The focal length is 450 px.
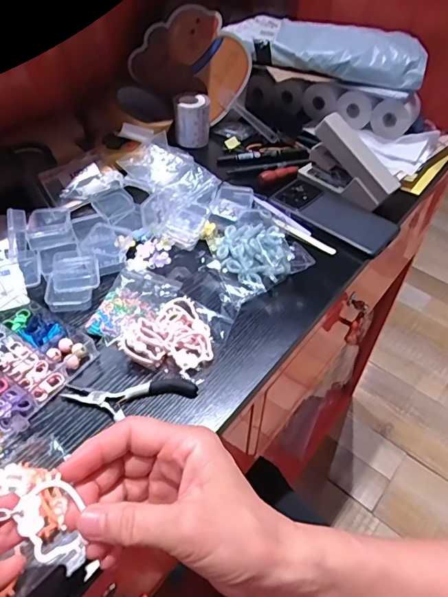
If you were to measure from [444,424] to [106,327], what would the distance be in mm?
1071

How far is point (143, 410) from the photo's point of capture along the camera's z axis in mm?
396

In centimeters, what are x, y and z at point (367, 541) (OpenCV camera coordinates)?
(9.0, 15.3, 28.2)

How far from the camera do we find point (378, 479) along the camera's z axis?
110.8cm

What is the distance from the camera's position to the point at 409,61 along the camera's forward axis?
631 millimetres

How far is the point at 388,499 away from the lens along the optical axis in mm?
1078

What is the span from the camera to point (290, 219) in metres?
0.568

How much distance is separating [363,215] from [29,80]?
479 mm

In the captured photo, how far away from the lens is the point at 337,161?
589 mm

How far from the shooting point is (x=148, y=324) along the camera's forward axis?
1.436 ft

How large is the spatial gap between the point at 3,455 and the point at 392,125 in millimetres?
645

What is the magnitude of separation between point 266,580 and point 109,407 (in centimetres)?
19.5

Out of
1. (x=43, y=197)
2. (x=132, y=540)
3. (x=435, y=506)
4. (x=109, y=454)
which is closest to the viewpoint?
(x=132, y=540)

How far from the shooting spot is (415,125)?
696mm

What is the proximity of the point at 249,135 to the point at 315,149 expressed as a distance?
140mm

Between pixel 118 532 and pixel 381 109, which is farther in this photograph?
pixel 381 109

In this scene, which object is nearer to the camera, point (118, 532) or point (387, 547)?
point (118, 532)

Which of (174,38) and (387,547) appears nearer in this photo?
(387,547)

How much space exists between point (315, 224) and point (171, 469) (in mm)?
378

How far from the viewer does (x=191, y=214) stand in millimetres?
550

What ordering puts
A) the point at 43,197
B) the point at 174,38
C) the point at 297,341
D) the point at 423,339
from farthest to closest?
the point at 423,339 > the point at 174,38 > the point at 43,197 > the point at 297,341

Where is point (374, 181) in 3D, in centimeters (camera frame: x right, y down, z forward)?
(18.6, -14.5, 55.8)

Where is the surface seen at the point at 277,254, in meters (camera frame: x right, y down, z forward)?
(0.058, -0.048, 0.491)
